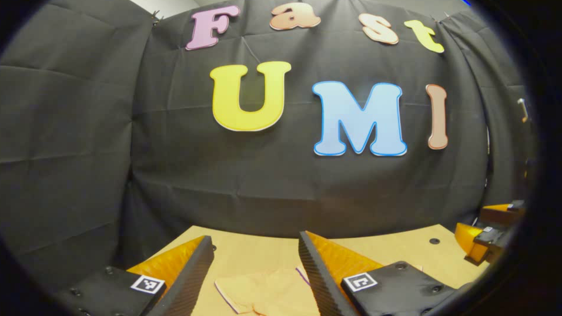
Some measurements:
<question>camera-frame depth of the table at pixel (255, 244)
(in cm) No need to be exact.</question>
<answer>64 cm</answer>
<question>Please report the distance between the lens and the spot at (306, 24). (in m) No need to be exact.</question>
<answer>0.66 m</answer>
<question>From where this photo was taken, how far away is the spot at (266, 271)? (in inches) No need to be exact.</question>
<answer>19 in</answer>
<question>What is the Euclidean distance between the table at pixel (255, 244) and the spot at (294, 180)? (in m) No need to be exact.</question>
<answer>0.31 m</answer>
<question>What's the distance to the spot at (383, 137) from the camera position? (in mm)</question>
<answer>632 mm</answer>
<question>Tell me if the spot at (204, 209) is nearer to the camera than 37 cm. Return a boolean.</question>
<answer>false</answer>
